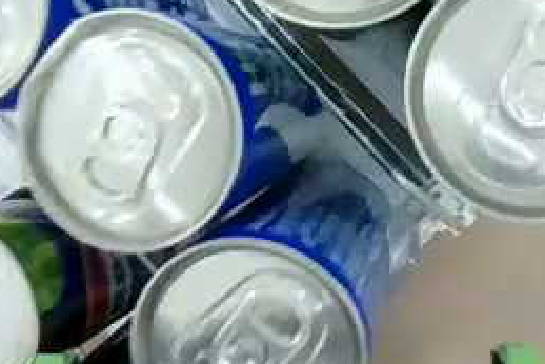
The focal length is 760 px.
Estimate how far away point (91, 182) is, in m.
0.159
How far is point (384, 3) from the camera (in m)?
0.146
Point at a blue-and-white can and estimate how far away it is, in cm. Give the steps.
Location: (158, 120)
Opposite edges: (91, 15), (220, 215)
Span in the image = sqrt((220 - 91)^2 + (215 - 15)^2) = 238 px
Real span: about 5.0 cm
Distance = focal length * real span / span in the image = 760 * 5.0 / 238 = 16.0 cm
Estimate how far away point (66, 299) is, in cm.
19.8
